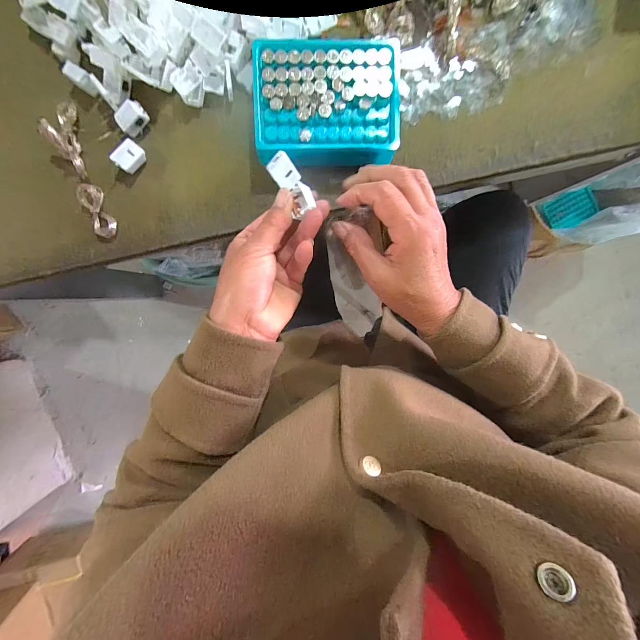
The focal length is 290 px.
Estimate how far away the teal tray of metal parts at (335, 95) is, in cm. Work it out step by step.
Edge pixels: (253, 102), (399, 102)
True size ≈ 14.0 cm
Apparent size = 399 - 253 = 146 px
Depth = focal length · true size / apparent size = 290 · 14.0 / 146 = 27.8 cm
